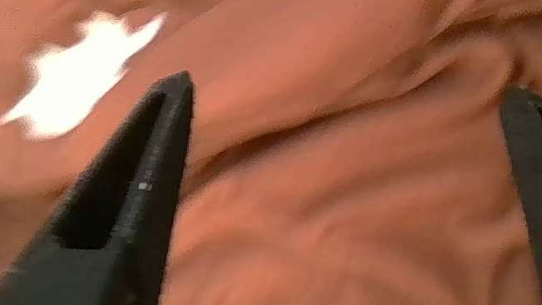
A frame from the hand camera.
[request] Which is farther from the spot the photo was taken from, the spot at pixel [368, 140] or the spot at pixel [63, 145]?
[reply] The spot at pixel [63, 145]
[request] How much deeper does the spot at pixel [55, 164] sit in the image than the spot at pixel [221, 228]? Roughly is fine.
[reply] 5cm
[request] Relative to the camera, is the spot at pixel [362, 40] nearer than the spot at pixel [150, 41]? Yes or no?
[reply] Yes
[request] Between the spot at pixel [362, 40] and the spot at pixel [221, 228], what's the distance? Roughly is fine.
[reply] 11cm
[request] How far back from the lens is the spot at pixel [281, 62]? Roughly is fine.
[reply] 22cm
